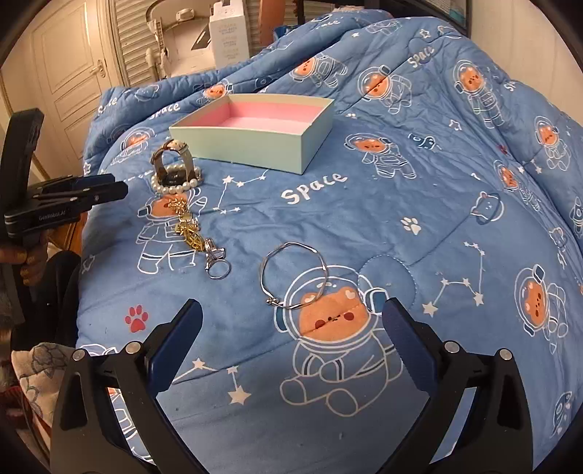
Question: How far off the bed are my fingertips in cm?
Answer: approx. 2.0 cm

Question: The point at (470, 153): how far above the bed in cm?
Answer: approx. 2.7 cm

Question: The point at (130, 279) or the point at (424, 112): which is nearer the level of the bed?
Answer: the point at (130, 279)

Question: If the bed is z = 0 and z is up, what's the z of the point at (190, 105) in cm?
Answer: approx. 2.5 cm

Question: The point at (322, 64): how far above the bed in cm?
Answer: approx. 9.5 cm

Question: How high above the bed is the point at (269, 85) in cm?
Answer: approx. 4.1 cm

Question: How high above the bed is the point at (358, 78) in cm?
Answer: approx. 7.7 cm

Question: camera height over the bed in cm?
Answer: approx. 14.3 cm

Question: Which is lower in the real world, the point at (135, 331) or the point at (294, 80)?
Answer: the point at (135, 331)

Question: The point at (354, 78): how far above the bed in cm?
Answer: approx. 7.5 cm

